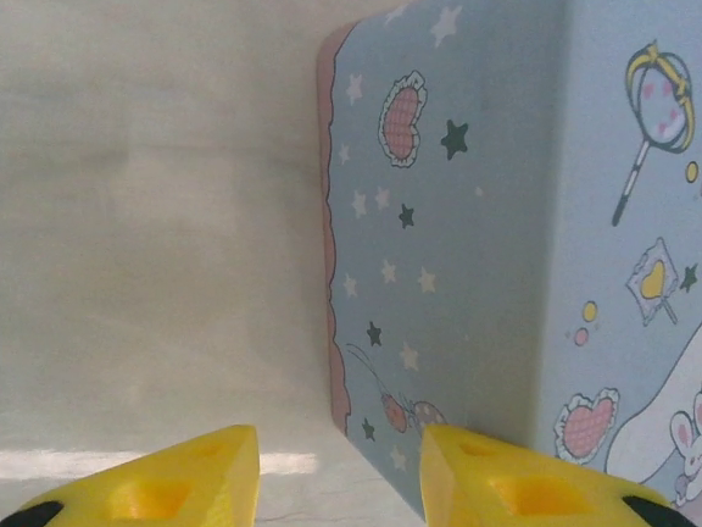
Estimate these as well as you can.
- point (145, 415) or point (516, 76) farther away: point (145, 415)
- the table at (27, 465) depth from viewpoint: 10.8 centimetres
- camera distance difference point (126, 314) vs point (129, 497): 4.2 centimetres
